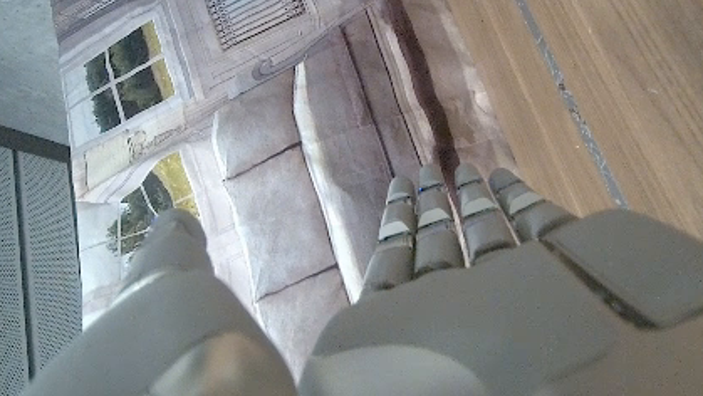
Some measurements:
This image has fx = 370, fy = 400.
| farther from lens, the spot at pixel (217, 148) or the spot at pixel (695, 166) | the spot at pixel (217, 148) |
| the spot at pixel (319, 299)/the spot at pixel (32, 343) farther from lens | the spot at pixel (32, 343) |
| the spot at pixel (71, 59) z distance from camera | 35.4in |
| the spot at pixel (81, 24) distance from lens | 35.5in |
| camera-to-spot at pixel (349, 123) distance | 23.6in |
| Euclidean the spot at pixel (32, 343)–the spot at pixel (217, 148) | 49.3in |
